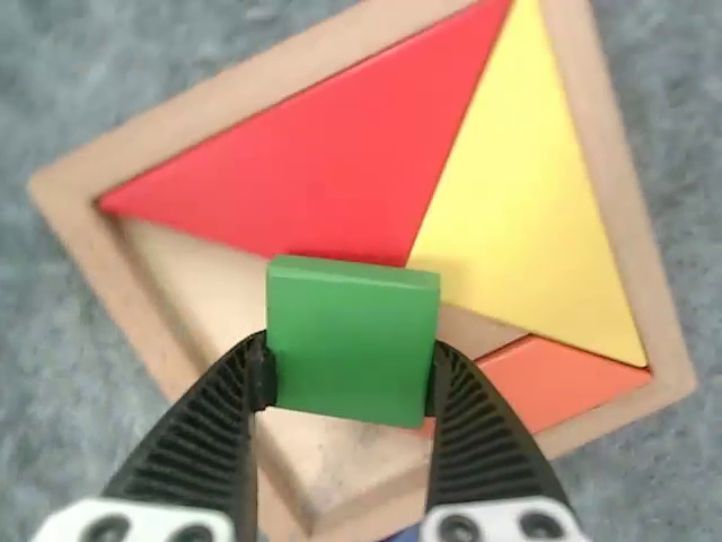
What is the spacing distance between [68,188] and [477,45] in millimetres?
92

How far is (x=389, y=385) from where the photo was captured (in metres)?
0.115

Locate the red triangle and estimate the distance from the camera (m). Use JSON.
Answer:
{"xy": [327, 169], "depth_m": 0.111}

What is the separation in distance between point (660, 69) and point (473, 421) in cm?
9.3

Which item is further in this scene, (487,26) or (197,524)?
(487,26)

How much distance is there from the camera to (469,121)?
0.366 ft

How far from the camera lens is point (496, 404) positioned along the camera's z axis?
0.099 m

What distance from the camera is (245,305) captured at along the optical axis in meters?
0.128

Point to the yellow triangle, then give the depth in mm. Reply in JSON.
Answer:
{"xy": [530, 215], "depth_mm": 118}

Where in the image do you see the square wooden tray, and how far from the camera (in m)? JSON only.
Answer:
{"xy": [68, 209], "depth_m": 0.113}

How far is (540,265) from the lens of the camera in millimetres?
121

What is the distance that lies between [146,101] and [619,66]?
10.9 cm

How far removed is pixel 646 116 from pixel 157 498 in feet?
0.427

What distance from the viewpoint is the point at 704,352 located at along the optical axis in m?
0.143

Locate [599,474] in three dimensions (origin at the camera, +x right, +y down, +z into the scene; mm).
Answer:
(72, 62, 151)

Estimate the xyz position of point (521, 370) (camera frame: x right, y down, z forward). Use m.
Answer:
(0.041, 0.026, 0.128)

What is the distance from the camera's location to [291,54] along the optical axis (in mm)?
107

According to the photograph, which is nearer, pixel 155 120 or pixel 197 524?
pixel 197 524

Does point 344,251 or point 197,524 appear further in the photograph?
point 344,251

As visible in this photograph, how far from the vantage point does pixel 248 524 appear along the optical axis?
78 mm
